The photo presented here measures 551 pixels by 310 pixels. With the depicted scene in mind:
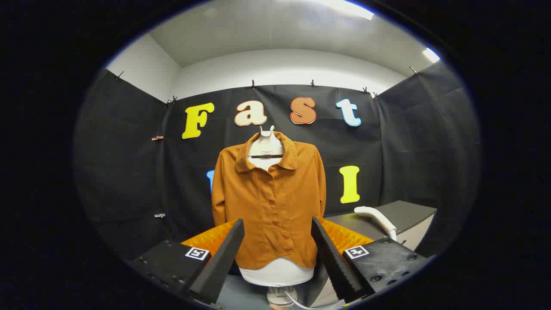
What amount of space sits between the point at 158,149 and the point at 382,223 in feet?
4.988

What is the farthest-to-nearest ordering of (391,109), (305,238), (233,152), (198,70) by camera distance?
(198,70) → (391,109) → (233,152) → (305,238)

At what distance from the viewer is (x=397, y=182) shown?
0.829 meters

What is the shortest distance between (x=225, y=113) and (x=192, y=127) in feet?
0.954

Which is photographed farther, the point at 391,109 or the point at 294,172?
the point at 391,109

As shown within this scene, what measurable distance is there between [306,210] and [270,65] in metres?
1.393

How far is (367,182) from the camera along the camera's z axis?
3.060ft

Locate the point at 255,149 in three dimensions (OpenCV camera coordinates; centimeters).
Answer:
(-8.7, -5.0, 53.4)

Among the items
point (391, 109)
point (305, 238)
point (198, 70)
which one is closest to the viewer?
point (305, 238)

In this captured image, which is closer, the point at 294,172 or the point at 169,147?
the point at 294,172

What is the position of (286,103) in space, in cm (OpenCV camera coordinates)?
(6.0, -49.5, 98.5)

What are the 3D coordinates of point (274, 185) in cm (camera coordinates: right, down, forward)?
(-1.3, 9.8, 48.8)

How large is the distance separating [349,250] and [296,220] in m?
0.434

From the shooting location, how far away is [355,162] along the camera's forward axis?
95.1cm

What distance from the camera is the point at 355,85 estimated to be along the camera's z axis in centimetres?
104.3

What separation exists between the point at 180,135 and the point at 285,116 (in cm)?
83.7

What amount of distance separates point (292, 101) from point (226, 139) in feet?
1.942

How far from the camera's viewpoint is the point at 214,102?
37.64 inches

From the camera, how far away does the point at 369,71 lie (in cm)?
108.1

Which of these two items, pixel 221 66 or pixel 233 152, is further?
pixel 221 66

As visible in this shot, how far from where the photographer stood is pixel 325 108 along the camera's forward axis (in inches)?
38.87

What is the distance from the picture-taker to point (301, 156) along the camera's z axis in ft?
1.703

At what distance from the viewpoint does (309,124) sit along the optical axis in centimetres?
97.6
